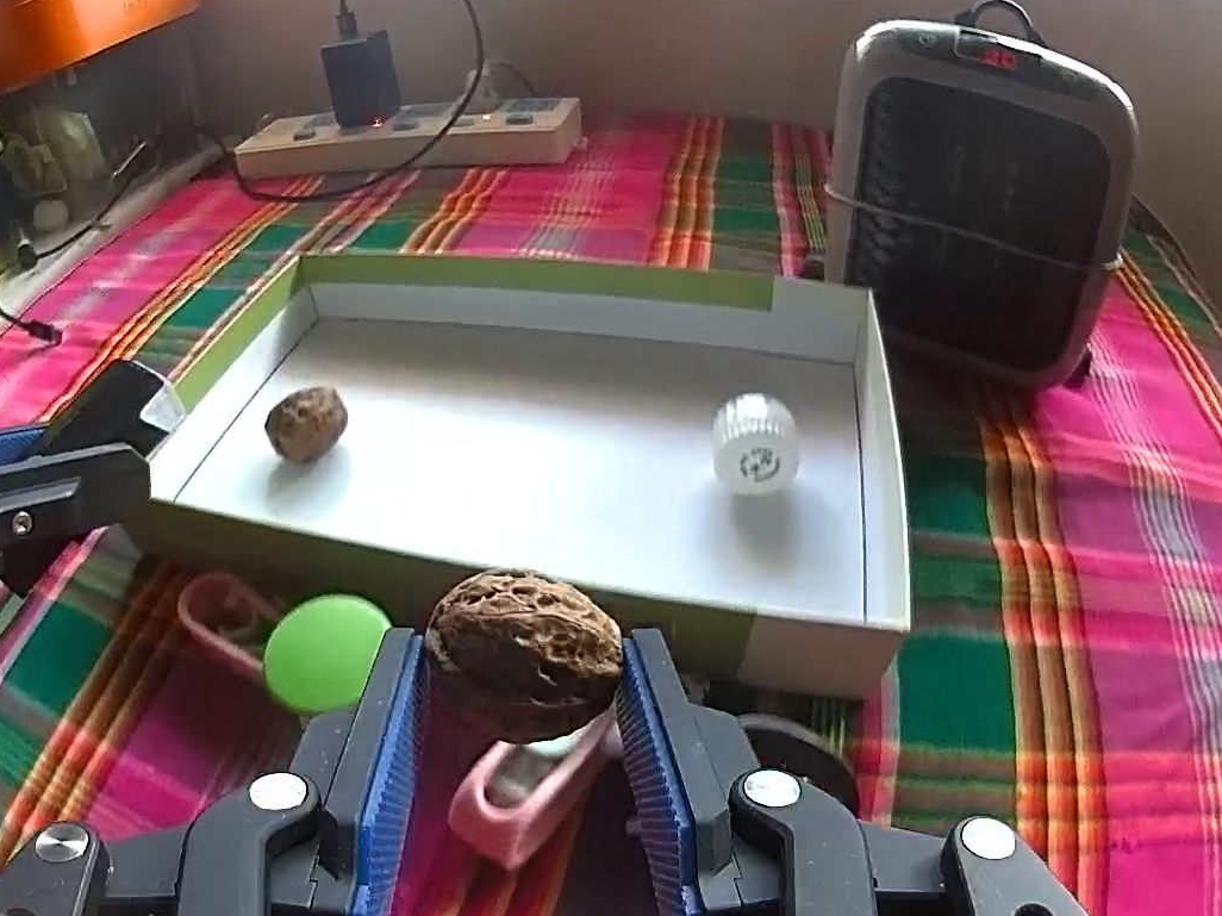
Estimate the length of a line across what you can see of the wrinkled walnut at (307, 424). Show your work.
Real span ≈ 2.9 cm
Endpoints: (270, 443), (343, 407)
Span in pixels = √((343 - 270)² + (443 - 407)²) = 81 px
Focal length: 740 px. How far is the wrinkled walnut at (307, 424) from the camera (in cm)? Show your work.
Distance from the camera = focal length × real span / span in pixels = 740 × 2.9 / 81 = 26.5 cm
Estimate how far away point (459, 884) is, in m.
0.152
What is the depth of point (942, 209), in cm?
21.8
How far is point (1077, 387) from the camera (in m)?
0.248
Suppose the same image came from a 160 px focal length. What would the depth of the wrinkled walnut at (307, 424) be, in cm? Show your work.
Distance from the camera = focal length × real span / span in pixels = 160 × 2.9 / 81 = 5.7 cm
